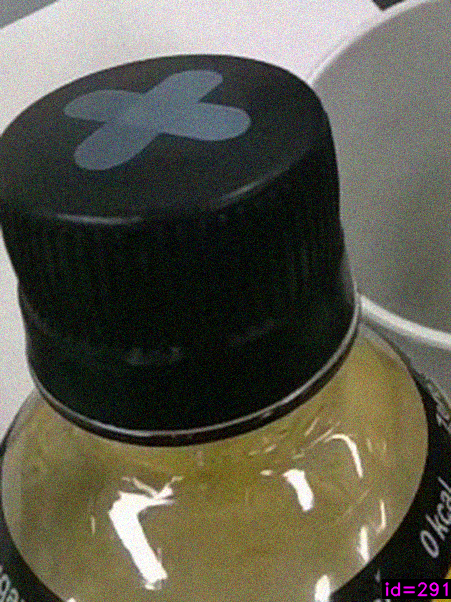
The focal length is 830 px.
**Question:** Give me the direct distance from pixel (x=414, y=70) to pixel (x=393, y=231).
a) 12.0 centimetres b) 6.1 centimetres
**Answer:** a)

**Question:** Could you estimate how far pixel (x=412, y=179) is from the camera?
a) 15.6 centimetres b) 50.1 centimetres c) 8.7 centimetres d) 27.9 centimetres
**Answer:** b)

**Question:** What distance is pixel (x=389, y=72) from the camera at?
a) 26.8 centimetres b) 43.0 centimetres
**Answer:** b)

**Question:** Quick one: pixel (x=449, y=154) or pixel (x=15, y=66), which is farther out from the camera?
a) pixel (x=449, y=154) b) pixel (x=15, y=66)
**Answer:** b)

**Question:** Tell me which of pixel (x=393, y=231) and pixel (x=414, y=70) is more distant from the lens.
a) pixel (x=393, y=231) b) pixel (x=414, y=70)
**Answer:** a)

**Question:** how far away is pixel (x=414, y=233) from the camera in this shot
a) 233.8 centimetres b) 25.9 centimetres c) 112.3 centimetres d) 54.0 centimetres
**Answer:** d)

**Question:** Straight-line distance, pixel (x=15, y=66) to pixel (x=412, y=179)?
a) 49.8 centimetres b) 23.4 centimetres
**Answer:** a)

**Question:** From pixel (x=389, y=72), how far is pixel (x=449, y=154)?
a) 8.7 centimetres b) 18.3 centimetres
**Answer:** a)

